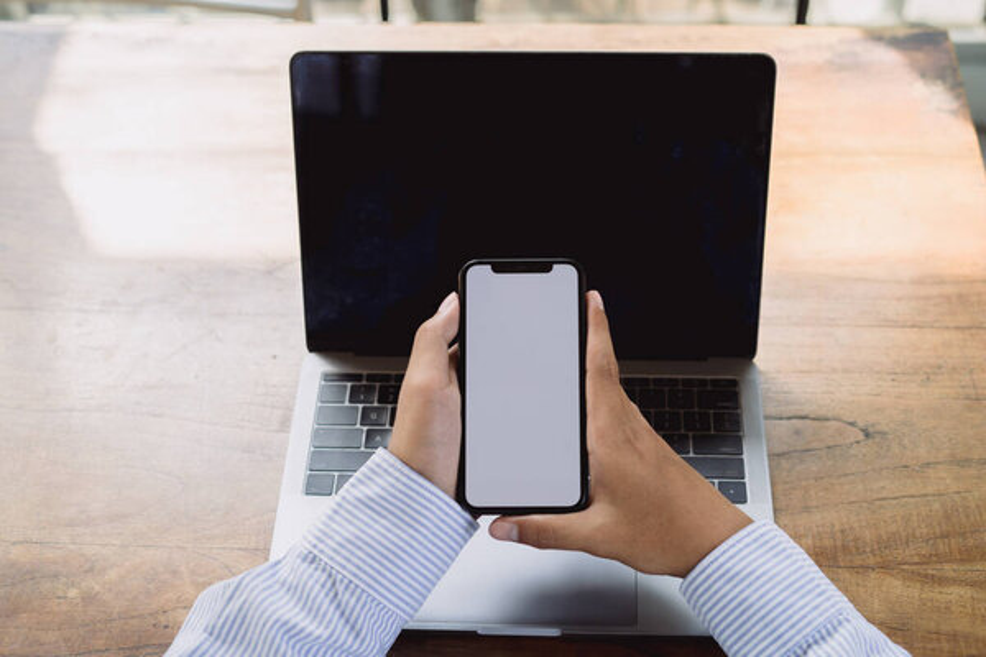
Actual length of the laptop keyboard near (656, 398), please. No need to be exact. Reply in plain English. It's about 27 cm long.
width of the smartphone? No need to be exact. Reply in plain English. Just about 7 cm.
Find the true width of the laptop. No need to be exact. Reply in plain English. 29 cm, roughly.
